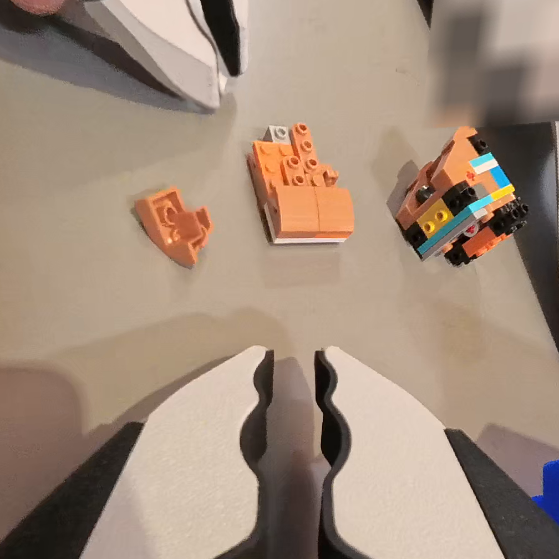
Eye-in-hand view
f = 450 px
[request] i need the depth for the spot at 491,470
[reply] 7.7 cm.
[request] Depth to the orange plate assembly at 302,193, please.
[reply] 17.7 cm.
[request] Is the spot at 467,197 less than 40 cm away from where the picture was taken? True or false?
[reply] True.
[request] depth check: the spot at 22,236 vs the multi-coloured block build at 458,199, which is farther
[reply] The multi-coloured block build at 458,199.
